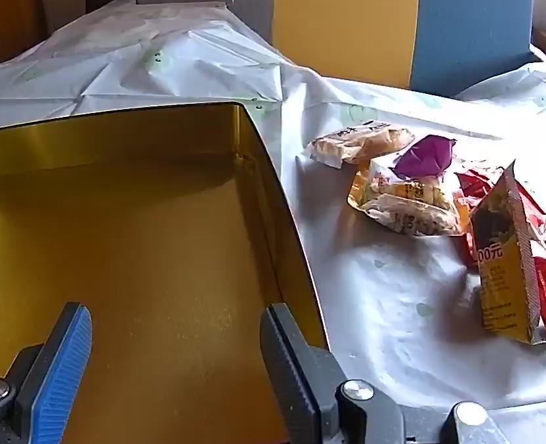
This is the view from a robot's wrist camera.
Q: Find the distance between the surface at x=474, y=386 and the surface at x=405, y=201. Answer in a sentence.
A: The estimated distance from the surface at x=405, y=201 to the surface at x=474, y=386 is 5.6 in.
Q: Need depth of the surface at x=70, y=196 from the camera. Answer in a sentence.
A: The z-distance from the camera to the surface at x=70, y=196 is 11.9 in.
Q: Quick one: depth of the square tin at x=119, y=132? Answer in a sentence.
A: From where the picture was taken, the square tin at x=119, y=132 is about 12.8 in away.
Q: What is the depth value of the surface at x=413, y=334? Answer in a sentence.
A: Measured from the camera, the surface at x=413, y=334 is 9.4 in away.
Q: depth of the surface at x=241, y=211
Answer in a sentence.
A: From the lens, the surface at x=241, y=211 is about 12.0 in away.
